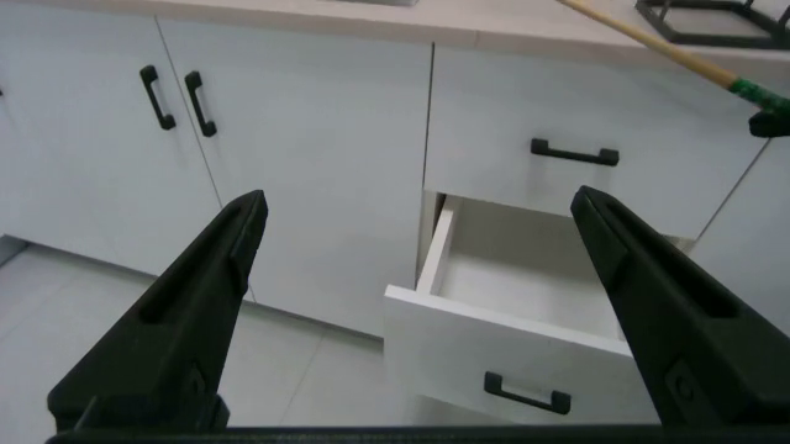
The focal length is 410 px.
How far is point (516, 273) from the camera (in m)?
0.714
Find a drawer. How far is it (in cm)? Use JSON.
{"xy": [654, 115], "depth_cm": 45.5}
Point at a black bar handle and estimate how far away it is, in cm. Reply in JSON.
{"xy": [558, 407], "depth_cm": 48.6}
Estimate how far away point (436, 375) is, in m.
0.541
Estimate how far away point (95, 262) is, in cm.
113.1
